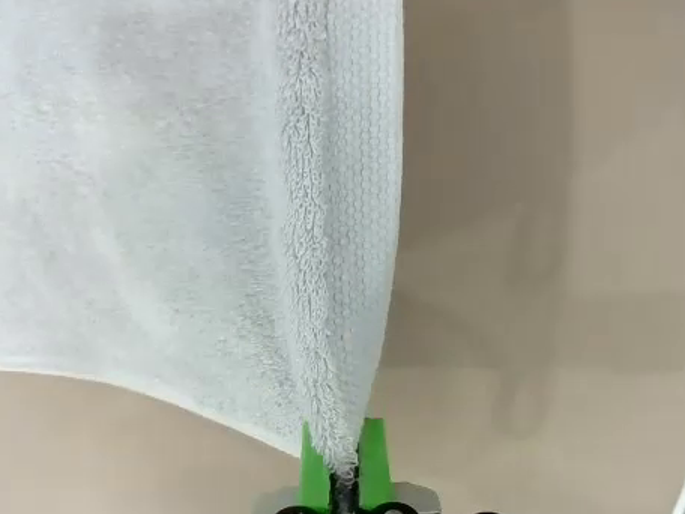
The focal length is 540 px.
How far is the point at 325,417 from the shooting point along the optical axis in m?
0.129

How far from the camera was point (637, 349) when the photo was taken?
8.01 inches

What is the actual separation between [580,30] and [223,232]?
0.153 m

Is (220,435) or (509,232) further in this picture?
(220,435)

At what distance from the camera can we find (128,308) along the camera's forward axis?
0.217 metres

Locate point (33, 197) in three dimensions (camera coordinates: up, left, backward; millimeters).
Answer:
(28, 133, -210)

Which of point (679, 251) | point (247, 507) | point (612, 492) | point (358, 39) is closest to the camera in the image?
point (358, 39)

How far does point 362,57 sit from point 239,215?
97mm

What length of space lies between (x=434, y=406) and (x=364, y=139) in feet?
0.458

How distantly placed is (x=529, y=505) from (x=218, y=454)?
0.153 meters

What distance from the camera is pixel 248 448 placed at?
0.793ft

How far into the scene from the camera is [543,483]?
22.7cm

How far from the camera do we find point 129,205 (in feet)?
0.672

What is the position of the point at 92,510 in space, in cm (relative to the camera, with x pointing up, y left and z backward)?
(-14.6, 14.8, -27.3)

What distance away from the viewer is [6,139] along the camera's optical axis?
0.204 m

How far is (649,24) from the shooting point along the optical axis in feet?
0.555

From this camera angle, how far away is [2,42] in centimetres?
19.1

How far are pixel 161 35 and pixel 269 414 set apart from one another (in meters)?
0.157

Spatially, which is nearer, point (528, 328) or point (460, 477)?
point (528, 328)

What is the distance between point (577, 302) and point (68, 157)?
0.214 meters

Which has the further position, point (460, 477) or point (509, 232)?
point (460, 477)

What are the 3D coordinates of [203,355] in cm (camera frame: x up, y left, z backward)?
(-4.0, 5.7, -21.7)

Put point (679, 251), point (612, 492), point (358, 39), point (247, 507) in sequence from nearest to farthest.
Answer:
1. point (358, 39)
2. point (679, 251)
3. point (612, 492)
4. point (247, 507)
